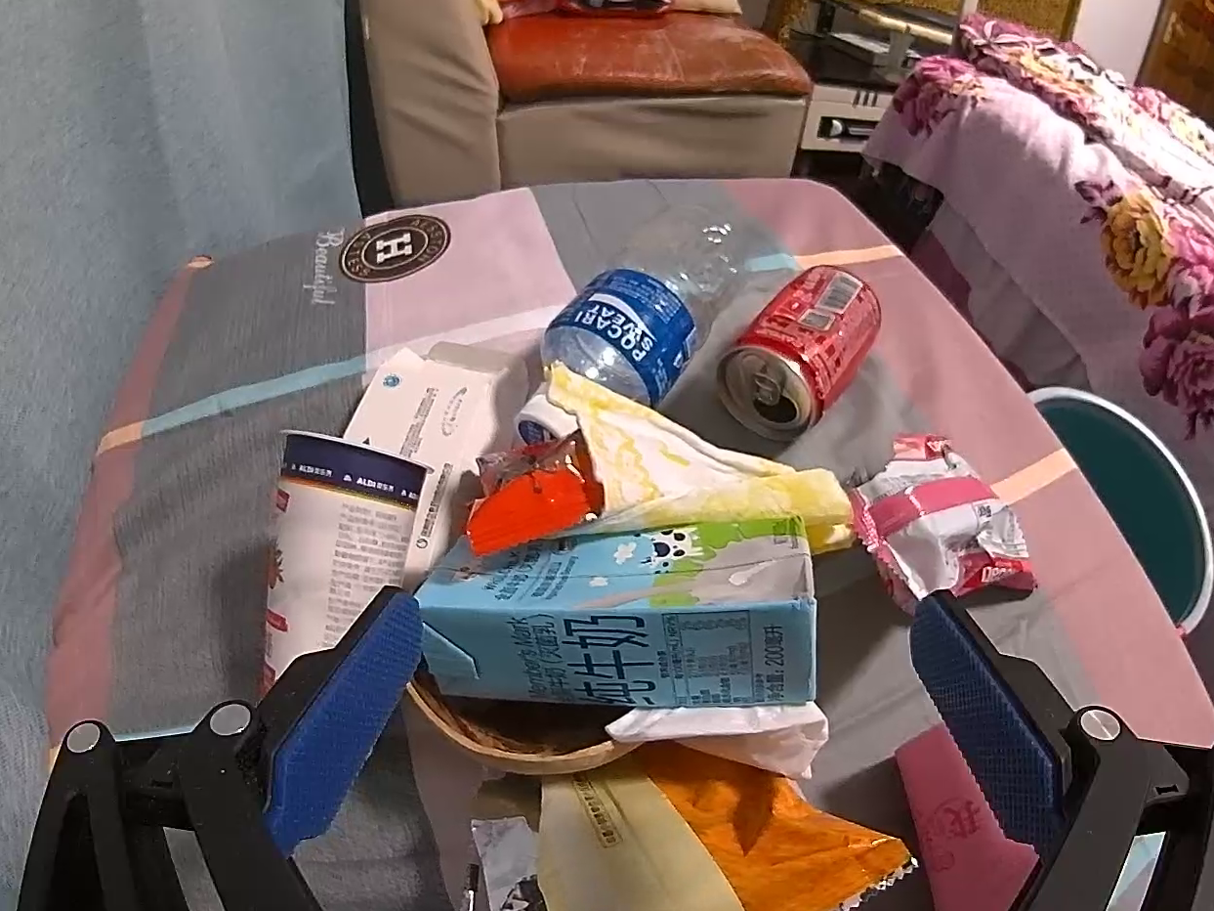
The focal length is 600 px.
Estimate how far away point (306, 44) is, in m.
0.570
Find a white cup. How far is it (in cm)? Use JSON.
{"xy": [333, 537], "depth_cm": 16.7}
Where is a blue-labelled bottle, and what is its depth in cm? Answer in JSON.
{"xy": [624, 333], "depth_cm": 25.4}
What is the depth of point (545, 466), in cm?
18.7
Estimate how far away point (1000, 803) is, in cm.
6.6
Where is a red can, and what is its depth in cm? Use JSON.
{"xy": [800, 353], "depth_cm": 26.5}
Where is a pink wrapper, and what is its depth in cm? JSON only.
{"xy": [947, 529], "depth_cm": 21.2}
